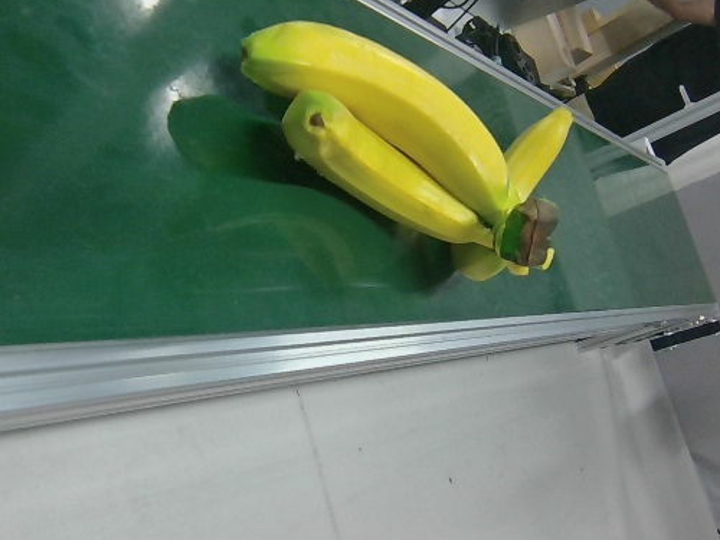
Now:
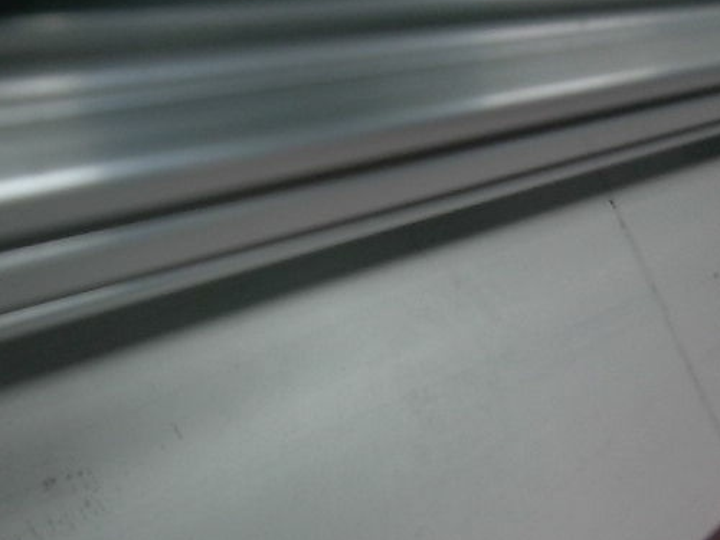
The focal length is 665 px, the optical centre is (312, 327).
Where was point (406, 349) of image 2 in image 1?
[137, 469]
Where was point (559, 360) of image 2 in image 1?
[240, 491]
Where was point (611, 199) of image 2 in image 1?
[297, 390]
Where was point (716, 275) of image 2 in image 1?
[360, 449]
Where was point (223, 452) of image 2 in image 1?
out of view
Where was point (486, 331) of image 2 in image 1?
[193, 465]
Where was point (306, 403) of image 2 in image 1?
[60, 496]
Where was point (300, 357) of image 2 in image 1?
[63, 465]
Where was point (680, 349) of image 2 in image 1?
[325, 494]
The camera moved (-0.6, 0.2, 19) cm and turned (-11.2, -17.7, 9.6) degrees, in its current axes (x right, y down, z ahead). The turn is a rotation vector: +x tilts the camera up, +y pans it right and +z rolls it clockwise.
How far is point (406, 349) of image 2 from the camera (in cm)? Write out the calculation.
Same point in image 1: (137, 469)
Lens distortion: small
Corrected for the turn = (137, 469) rotated by (11.2, 17.7, -9.6) degrees = (362, 343)
Parallax in x = 362 - 406 = -44 px
Pixels from centre = 362 - 312 = 50 px
Depth = (focal length · move right - pixels from centre · move ahead) / parallax = (665 · (-0.6) - 50 · 19) / (-44) = (-399 - 950) / (-44) = -1349 / (-44) = 30.7 cm
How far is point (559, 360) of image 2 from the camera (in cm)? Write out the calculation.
Same point in image 1: (240, 491)
Lens distortion: small
Corrected for the turn = (240, 491) rotated by (11.2, 17.7, -9.6) degrees = (464, 352)
Parallax in x = 464 - 559 = -95 px
Pixels from centre = 464 - 312 = 152 px
Depth = (focal length · move right - pixels from centre · move ahead) / parallax = (665 · (-0.6) - 152 · 19) / (-95) = (-399 - 2888) / (-95) = -3287 / (-95) = 34.6 cm
